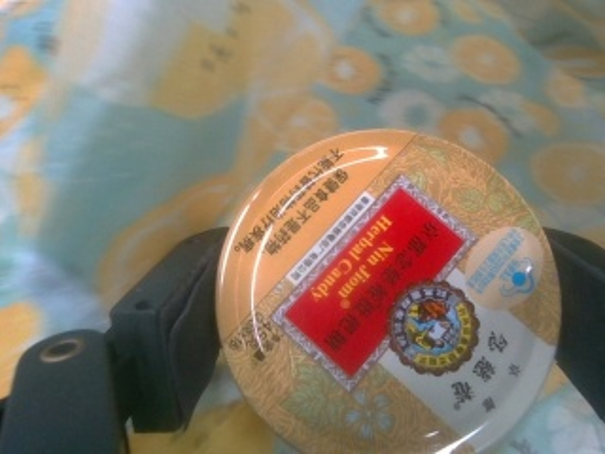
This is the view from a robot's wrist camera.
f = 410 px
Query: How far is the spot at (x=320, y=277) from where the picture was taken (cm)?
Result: Depth: 7.2 cm.
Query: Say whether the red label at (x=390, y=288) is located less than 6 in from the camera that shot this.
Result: Yes.
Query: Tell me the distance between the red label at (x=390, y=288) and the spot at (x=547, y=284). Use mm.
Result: 28 mm
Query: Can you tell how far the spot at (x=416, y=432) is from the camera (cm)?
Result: Close to 6.6 cm.
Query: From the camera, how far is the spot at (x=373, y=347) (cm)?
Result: About 6.9 cm from the camera.
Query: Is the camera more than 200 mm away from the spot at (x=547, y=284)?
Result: No.
